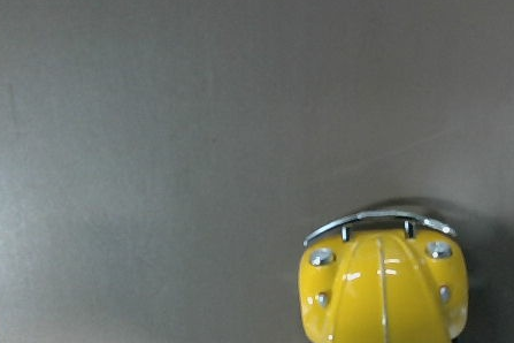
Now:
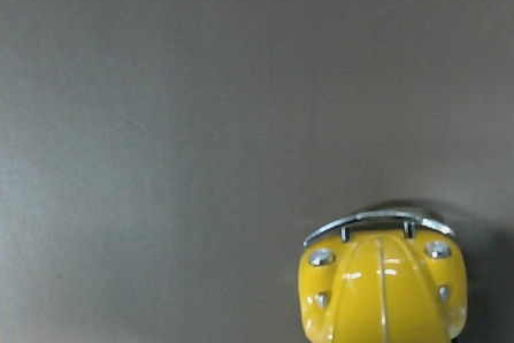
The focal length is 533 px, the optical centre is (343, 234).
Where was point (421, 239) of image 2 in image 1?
moved
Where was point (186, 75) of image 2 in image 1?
[191, 216]
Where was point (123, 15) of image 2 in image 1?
[131, 164]
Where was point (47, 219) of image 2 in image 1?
out of view
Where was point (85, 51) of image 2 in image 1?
[96, 195]
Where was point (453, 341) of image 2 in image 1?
on the gripper
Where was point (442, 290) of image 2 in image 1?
moved
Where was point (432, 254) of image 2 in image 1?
moved
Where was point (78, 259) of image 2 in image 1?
out of view
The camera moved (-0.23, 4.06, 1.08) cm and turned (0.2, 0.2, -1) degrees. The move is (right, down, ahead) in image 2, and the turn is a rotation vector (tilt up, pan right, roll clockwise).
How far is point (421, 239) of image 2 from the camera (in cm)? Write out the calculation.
Same point in image 1: it moved, so can't triangulate
Estimated depth ≈ 14.8 cm
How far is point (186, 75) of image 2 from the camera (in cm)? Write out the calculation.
Same point in image 1: (191, 216)
Lens distortion: small
Corrected for the turn = (191, 216) rotated by (-0.2, -0.2, 1) degrees = (189, 215)
Parallax in y = 215 − 75 = 140 px
Pixels from centre = 215 − 234 = -19 px
Depth = (focal length × move down − pixels from centre × move ahead) ÷ parallax = (533 × 4.06 − (-19) × 1.08) ÷ 140 = (2163.98 − (-20.52)) ÷ 140 = 2184.5 ÷ 140 = 15.6 cm
